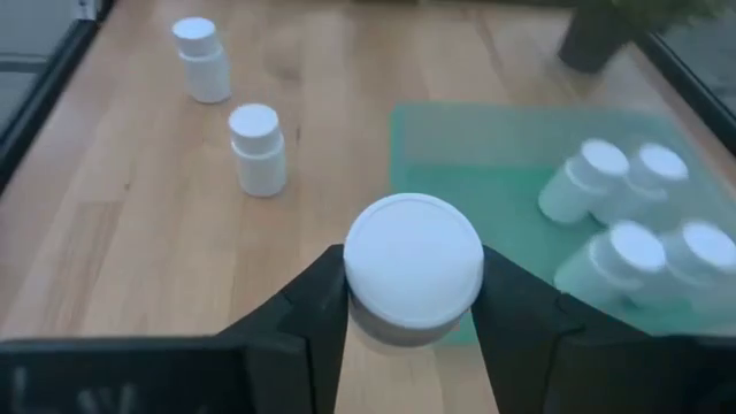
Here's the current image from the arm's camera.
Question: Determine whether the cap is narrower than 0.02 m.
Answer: No.

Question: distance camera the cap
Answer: 0.093 m.

